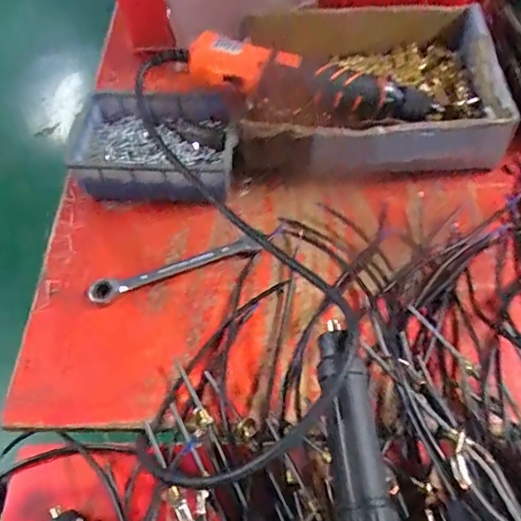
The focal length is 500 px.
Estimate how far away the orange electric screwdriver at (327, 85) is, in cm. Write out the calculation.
Edges: (189, 53), (427, 117)
Real size across the line of sight ≈ 22.2 cm
Size in pixels = √((427 − 189)² + (117 − 53)²) = 246 px
Depth = focal length × real size / size in pixels = 500 × 22.2 / 246 = 45.1 cm
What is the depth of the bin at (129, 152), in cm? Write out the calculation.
Edges: (66, 144), (236, 144)
Real size across the line of sight ≈ 15.8 cm
Size in pixels = 236 − 66 = 170 px
Depth = focal length × real size / size in pixels = 500 × 15.8 / 170 = 46.5 cm
